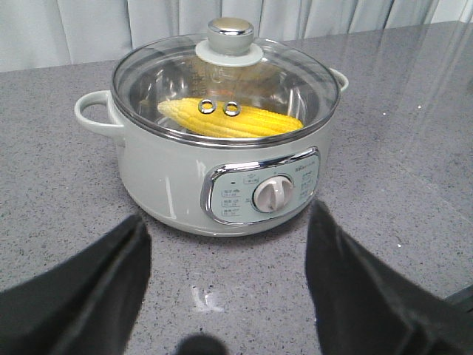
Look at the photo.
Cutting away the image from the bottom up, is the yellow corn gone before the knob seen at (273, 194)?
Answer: No.
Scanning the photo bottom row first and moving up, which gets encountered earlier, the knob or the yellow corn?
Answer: The knob.
